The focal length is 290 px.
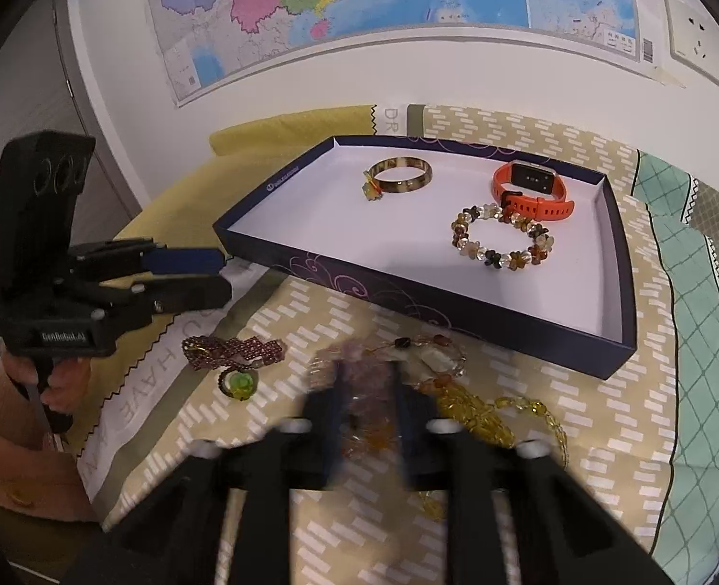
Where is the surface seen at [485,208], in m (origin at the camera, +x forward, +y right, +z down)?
(0.200, 0.094, -0.063)

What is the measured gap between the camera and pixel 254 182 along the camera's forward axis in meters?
0.349

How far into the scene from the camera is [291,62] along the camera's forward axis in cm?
35.3

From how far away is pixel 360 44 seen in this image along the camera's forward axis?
0.291 metres

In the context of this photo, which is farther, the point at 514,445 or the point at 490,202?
the point at 490,202

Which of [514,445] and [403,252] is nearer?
[514,445]

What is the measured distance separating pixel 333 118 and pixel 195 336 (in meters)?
0.354

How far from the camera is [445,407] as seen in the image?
0.122 meters

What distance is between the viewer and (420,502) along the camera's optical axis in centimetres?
9.8

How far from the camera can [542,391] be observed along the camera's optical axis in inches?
4.58

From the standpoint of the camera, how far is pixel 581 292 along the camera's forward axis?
0.473 ft

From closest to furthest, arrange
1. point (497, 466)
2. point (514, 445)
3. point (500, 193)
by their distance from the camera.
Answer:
point (497, 466)
point (514, 445)
point (500, 193)

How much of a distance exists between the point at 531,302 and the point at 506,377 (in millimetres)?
50

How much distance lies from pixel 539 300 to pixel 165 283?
202 millimetres

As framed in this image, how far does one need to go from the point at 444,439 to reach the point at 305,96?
0.494m

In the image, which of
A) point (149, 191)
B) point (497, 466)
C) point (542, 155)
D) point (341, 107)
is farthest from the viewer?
point (149, 191)

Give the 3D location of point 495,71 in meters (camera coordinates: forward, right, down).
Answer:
(0.241, 0.155, -0.256)

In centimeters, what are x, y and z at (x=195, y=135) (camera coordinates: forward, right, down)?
(60.4, -43.4, -41.4)

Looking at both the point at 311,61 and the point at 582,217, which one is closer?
the point at 582,217

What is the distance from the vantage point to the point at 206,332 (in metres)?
0.188

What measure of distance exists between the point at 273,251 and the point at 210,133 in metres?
0.604

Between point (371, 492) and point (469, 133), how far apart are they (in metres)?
0.359

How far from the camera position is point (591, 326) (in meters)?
0.128
